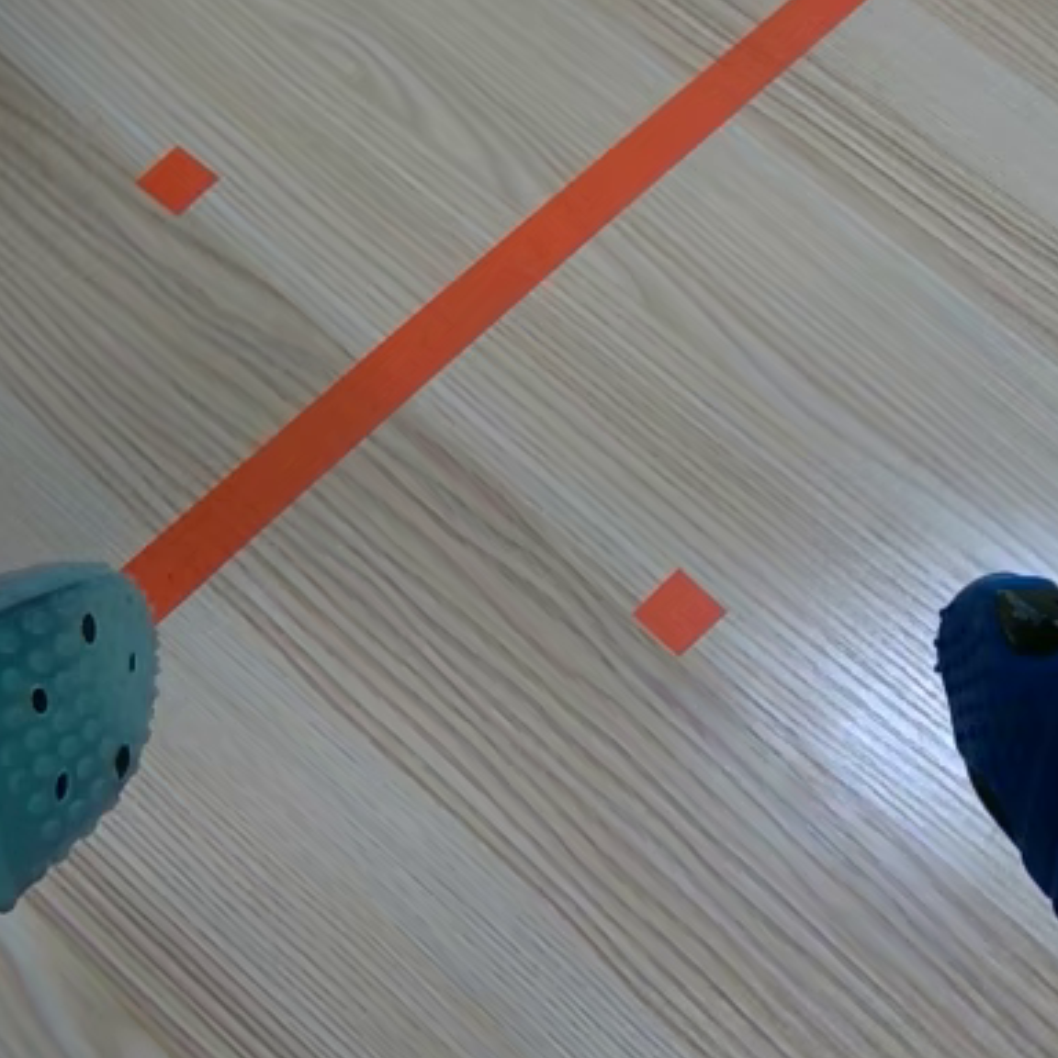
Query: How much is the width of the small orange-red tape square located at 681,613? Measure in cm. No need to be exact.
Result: 2
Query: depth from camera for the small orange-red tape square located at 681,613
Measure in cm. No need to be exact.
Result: 32
